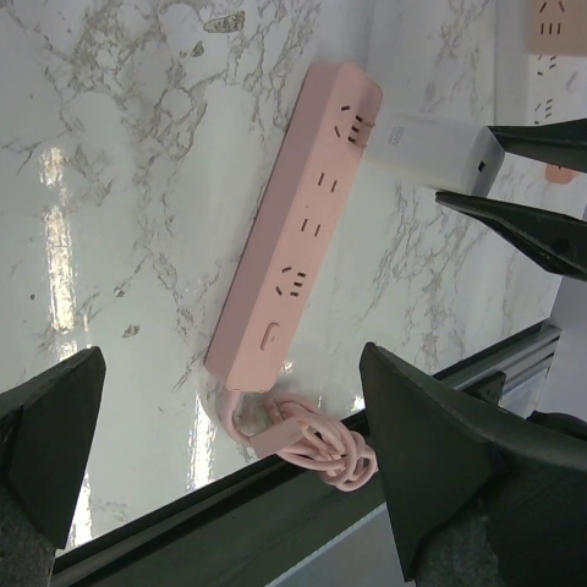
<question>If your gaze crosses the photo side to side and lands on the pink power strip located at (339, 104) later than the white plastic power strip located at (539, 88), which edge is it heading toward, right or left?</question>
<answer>left</answer>
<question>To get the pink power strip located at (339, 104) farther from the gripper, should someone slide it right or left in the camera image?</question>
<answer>right</answer>
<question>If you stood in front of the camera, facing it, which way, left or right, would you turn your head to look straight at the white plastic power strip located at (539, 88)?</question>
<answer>left</answer>
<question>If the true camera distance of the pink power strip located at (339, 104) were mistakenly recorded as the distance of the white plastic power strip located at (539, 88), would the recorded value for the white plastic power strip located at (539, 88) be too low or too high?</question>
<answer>too low</answer>
